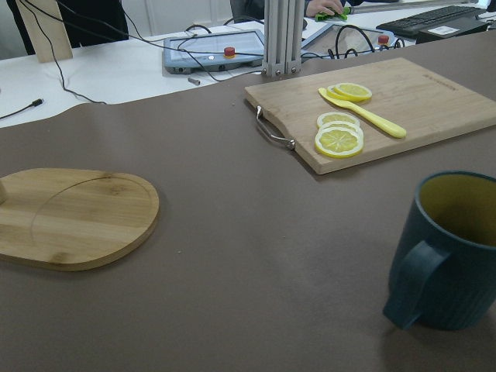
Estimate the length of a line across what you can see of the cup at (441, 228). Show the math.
Physical span ~ 12.0 cm
Opposite edges: (438, 327), (443, 172)
Apparent span = sqrt((443 - 438)**2 + (327 - 172)**2) = 155 px
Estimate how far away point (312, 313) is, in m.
0.293
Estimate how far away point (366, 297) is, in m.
0.303
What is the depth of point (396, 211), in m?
0.384
